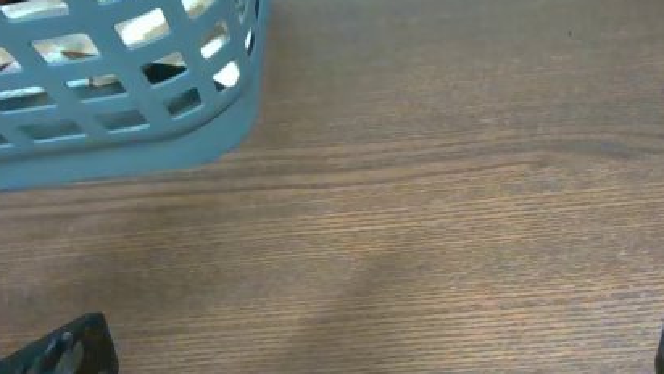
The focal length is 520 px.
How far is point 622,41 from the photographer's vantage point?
0.977ft

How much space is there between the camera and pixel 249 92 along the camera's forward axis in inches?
11.54

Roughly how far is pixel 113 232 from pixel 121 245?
0.011m

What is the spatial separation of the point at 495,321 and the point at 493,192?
0.216 ft

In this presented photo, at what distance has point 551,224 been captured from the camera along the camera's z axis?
236 millimetres

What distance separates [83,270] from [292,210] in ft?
0.345

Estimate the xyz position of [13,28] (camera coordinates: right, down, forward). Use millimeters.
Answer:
(-122, -62, 211)

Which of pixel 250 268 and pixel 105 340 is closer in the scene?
pixel 105 340

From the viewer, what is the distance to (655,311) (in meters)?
0.203

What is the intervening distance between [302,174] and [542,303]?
13.5 centimetres

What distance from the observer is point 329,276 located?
244 mm

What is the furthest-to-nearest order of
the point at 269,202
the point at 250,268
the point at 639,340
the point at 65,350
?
the point at 269,202 → the point at 250,268 → the point at 639,340 → the point at 65,350

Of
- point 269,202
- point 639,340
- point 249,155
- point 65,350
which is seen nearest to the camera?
point 65,350

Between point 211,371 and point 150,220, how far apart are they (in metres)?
0.092

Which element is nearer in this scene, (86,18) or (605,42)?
(86,18)

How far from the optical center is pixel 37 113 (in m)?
0.261

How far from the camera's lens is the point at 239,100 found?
285 mm

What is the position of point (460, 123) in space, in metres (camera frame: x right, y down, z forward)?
(0.072, -0.035, 0.283)

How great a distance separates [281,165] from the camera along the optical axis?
0.289 m

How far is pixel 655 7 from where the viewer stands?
31.0 centimetres

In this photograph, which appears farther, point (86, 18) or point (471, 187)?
point (471, 187)

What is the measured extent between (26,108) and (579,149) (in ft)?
0.895

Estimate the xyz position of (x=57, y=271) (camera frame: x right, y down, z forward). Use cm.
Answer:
(-13.3, 4.1, 27.5)
